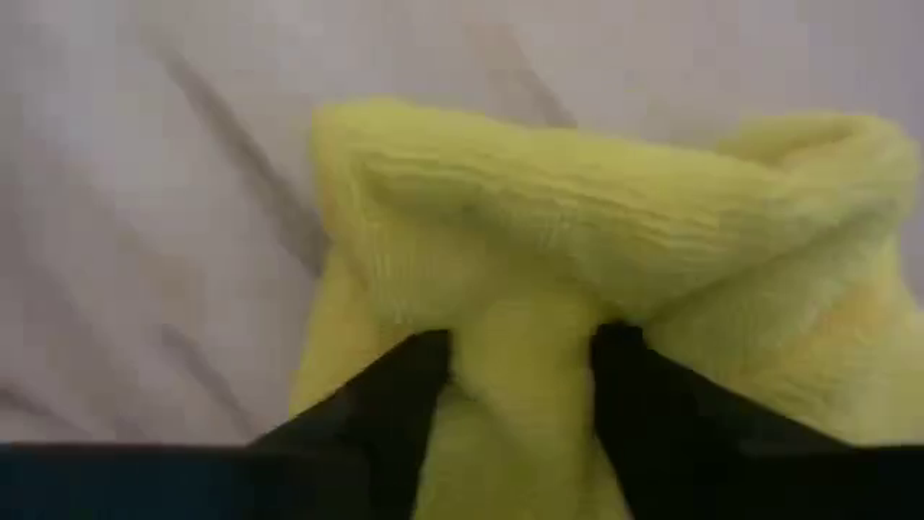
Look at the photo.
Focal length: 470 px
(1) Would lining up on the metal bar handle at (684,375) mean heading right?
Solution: I can't spot any metal bar handle.
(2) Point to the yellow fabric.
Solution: (579,217)
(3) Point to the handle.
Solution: No handle in view, so I can't say.
